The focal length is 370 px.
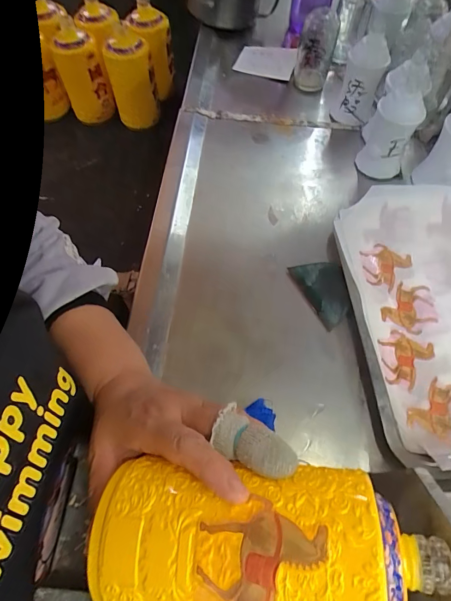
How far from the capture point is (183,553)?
189mm

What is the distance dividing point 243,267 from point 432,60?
1.162 feet

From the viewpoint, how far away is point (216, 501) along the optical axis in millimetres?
202

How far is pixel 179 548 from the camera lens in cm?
19.0

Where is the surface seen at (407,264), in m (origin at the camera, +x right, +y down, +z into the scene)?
(0.211, -0.042, 0.431)

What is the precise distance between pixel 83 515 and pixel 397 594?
8.78 inches

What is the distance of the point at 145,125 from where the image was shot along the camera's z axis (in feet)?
2.540

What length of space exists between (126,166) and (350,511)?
74.0cm

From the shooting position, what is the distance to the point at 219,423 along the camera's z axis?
0.752 ft

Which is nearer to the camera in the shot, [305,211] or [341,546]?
[341,546]

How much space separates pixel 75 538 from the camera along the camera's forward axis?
0.922 feet

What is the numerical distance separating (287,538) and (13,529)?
0.517ft

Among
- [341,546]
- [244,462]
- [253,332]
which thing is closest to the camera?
[341,546]

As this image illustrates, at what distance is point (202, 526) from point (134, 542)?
0.123 ft

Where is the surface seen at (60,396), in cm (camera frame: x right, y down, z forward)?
(-12.1, 7.0, 27.2)

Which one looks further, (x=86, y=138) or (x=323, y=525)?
(x=86, y=138)

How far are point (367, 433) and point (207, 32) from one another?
73.0 centimetres

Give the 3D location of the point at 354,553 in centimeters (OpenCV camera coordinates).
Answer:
(6.1, 11.9, 17.5)

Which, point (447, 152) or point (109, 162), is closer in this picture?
point (447, 152)

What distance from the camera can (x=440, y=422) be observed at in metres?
0.345

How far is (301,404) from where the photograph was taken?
0.355m

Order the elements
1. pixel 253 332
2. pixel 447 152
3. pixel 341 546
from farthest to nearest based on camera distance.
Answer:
pixel 447 152 > pixel 253 332 > pixel 341 546

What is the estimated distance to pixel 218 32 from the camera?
26.16 inches
